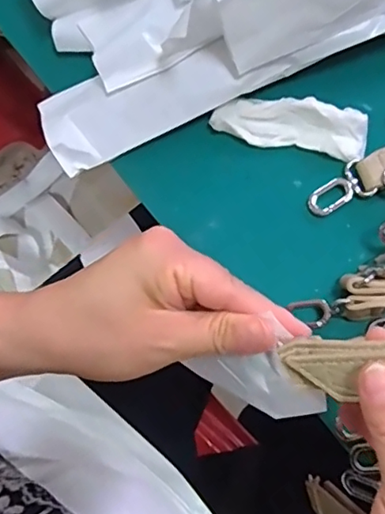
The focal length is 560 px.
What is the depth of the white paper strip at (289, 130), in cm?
35.4
